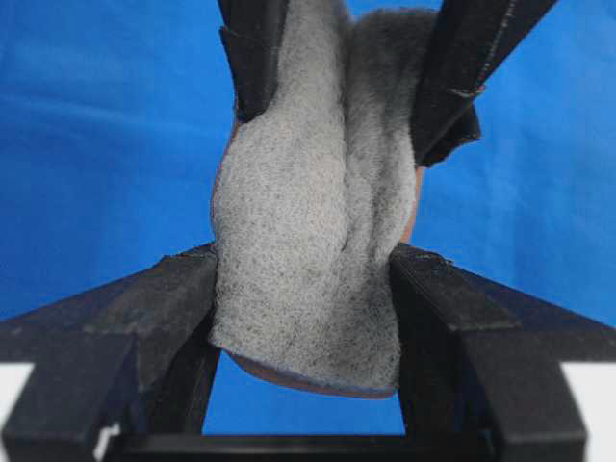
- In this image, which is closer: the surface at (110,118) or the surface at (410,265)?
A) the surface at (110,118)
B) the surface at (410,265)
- B
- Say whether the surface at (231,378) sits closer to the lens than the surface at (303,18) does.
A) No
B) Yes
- A
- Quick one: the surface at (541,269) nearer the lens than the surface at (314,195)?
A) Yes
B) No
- B
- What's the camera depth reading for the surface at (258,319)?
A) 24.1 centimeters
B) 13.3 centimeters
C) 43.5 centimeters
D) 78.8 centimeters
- B
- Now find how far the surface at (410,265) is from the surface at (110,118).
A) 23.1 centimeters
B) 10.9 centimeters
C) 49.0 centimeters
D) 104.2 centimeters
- A
